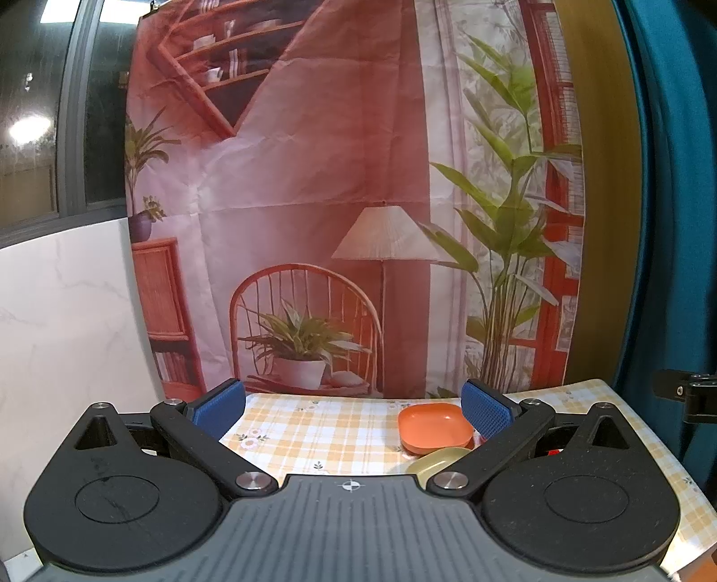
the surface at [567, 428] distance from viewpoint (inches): 3.2
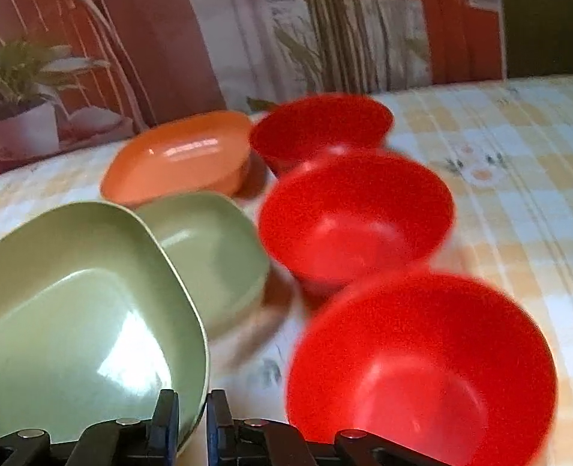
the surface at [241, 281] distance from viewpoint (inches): 11.7
